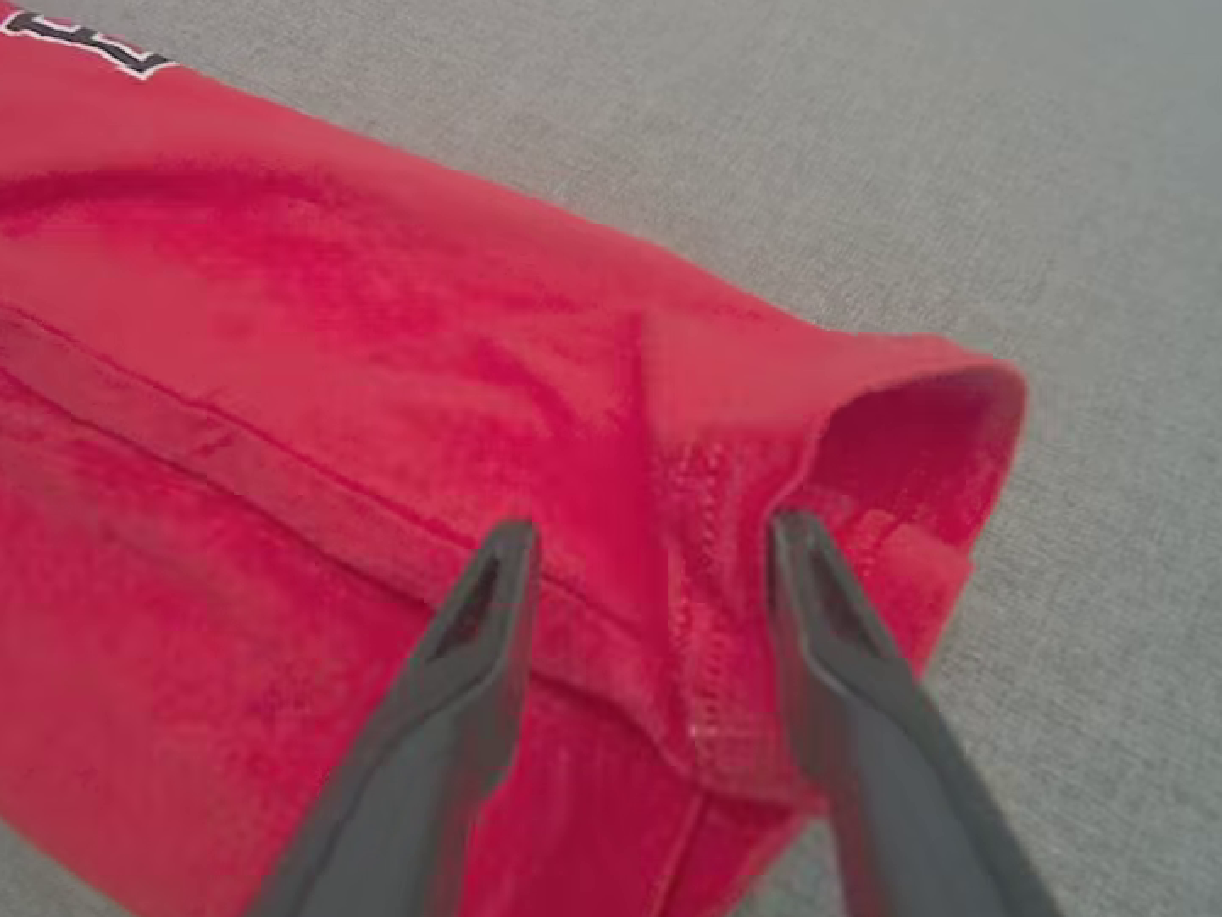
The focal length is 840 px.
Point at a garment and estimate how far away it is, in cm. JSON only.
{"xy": [133, 368], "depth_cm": 15.3}
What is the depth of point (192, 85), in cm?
20.5
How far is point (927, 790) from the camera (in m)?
0.070
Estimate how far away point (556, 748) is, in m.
0.134
